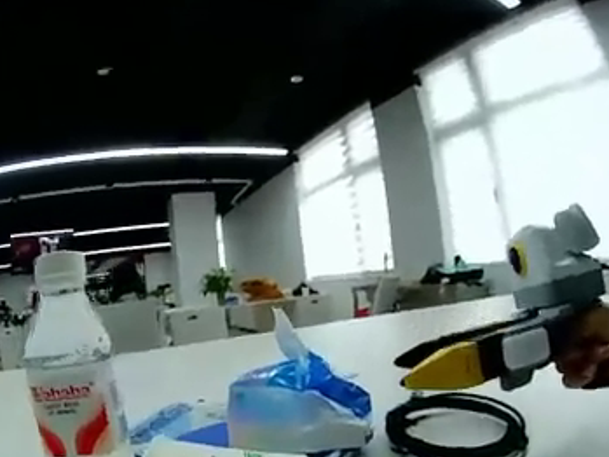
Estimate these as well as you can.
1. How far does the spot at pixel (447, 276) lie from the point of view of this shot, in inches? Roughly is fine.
99 in
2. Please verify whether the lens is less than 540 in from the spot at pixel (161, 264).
yes
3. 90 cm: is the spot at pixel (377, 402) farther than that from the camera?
no
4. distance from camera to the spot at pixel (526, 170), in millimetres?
2269 mm
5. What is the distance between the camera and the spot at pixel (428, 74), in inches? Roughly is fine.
123 in
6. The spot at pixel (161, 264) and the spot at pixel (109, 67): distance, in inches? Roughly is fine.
153 in
